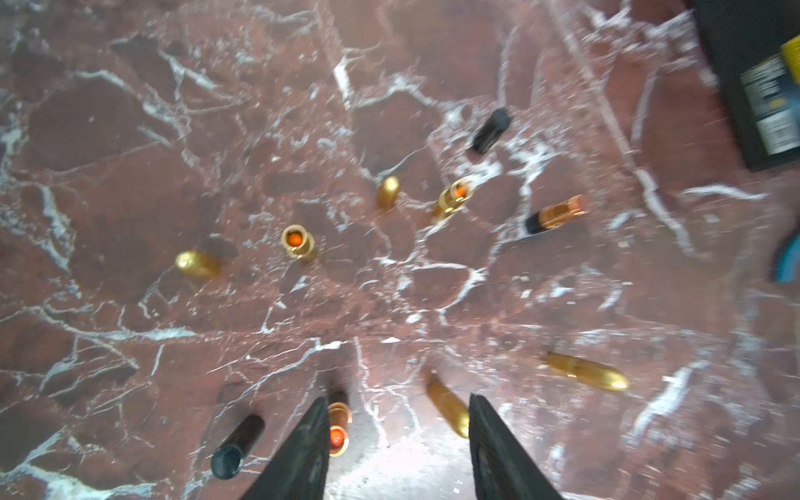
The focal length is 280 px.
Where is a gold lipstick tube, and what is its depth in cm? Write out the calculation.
Position in the image: (598, 376)
Edge pixels: (546, 361), (629, 384)
Size in pixels = √((629 - 546)² + (384 - 361)²) = 86 px
Actual size ≈ 6.9 cm
Distance = focal length · actual size / size in pixels = 280 · 6.9 / 86 = 22.5 cm
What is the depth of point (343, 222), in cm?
26.2
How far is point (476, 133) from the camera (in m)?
0.292
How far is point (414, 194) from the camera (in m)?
0.279
